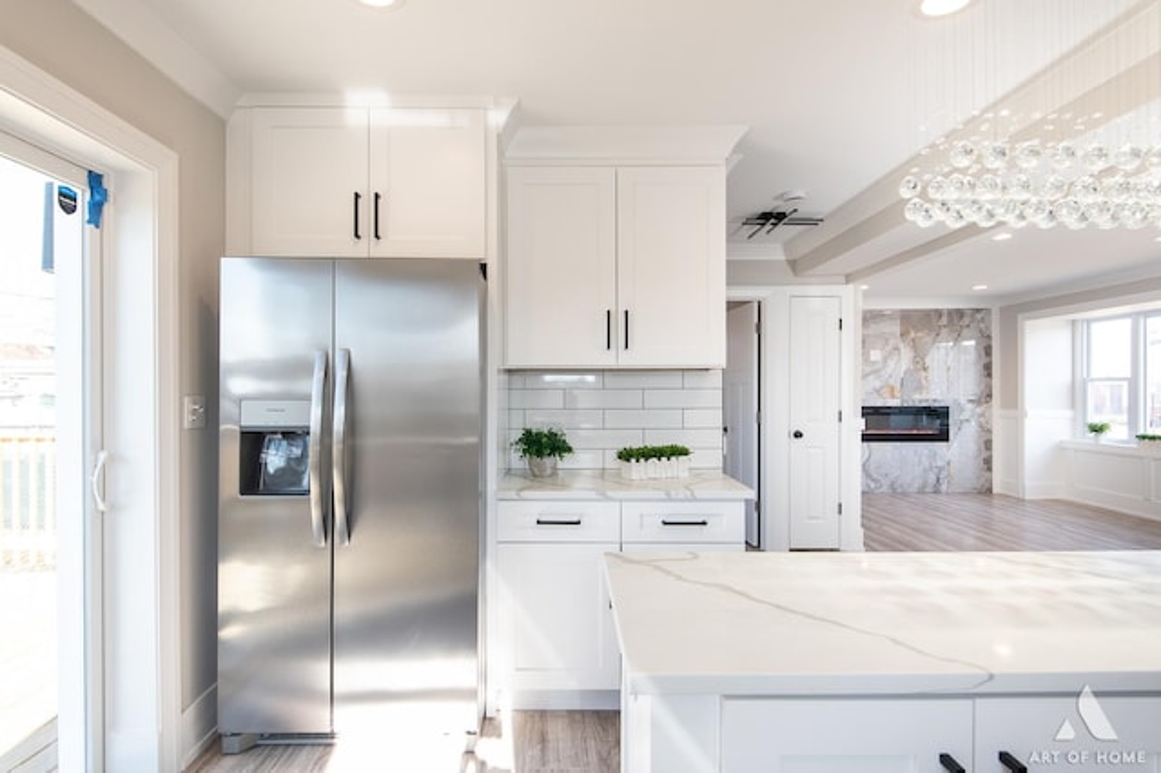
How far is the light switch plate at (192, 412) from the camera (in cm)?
204.5
